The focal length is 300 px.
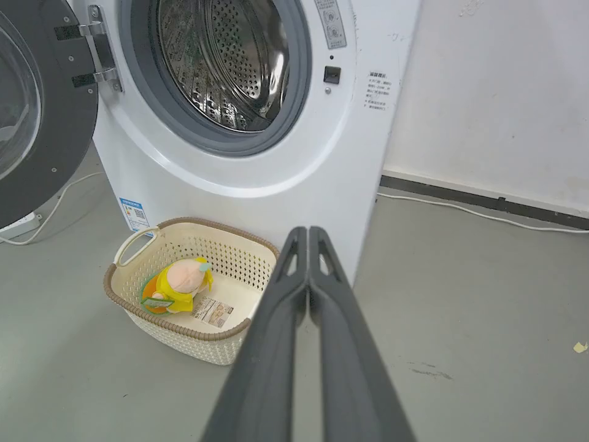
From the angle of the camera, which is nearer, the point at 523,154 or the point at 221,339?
the point at 221,339

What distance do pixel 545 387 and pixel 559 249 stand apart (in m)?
0.474

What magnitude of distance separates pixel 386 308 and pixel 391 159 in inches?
20.97

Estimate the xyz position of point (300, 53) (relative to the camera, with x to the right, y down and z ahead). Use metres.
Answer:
(0.008, -0.235, 0.418)

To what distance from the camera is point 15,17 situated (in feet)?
1.315

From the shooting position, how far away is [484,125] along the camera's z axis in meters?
0.851

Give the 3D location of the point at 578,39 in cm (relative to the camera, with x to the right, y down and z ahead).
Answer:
(67.5, -43.1, 66.4)

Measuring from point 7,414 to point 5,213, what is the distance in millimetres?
351

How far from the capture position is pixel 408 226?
3.035ft

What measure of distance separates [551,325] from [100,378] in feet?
3.124

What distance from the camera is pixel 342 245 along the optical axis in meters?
0.580

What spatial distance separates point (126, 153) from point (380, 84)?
1.757ft

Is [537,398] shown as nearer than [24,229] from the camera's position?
Yes

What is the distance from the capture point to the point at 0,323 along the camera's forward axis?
25.37 inches

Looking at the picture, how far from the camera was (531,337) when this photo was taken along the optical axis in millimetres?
639

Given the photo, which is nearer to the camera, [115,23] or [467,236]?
[115,23]

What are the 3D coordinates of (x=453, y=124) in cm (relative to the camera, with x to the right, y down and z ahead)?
(47.2, -28.7, 88.1)

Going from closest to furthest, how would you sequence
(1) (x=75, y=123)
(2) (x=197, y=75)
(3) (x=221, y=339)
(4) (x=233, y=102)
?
(3) (x=221, y=339) → (1) (x=75, y=123) → (2) (x=197, y=75) → (4) (x=233, y=102)

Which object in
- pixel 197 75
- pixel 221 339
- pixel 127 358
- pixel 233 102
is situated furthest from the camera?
pixel 233 102

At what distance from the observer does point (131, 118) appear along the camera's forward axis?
1.973ft

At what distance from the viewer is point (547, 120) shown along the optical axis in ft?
2.580

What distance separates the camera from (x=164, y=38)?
567 mm

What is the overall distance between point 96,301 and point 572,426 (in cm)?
98.3
